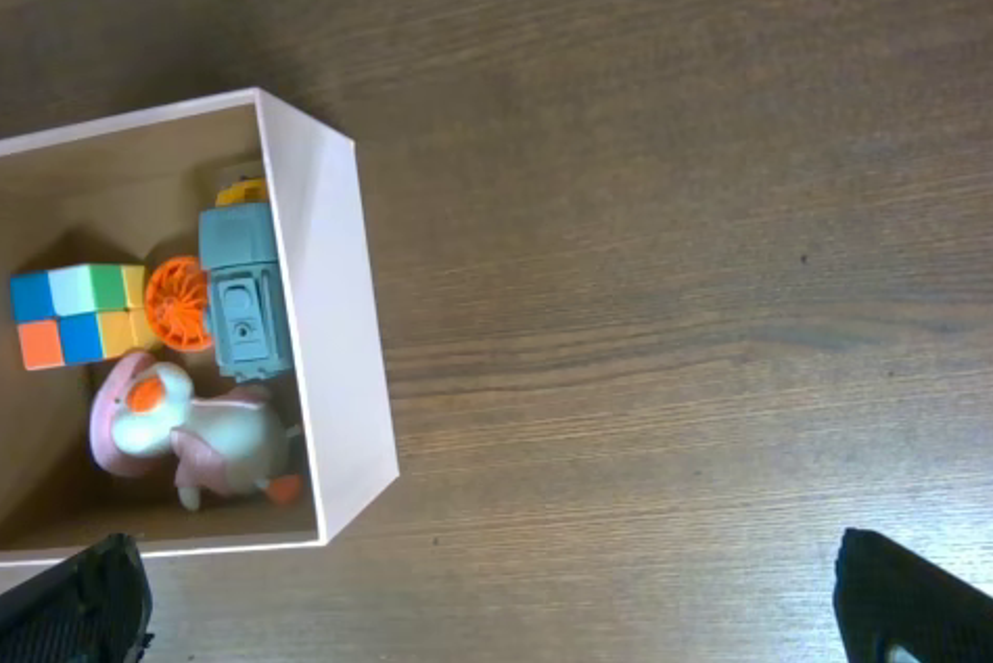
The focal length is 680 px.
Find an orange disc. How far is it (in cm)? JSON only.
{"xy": [178, 285], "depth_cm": 36.3}
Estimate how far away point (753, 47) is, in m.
0.33
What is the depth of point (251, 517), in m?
0.32
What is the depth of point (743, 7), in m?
0.33
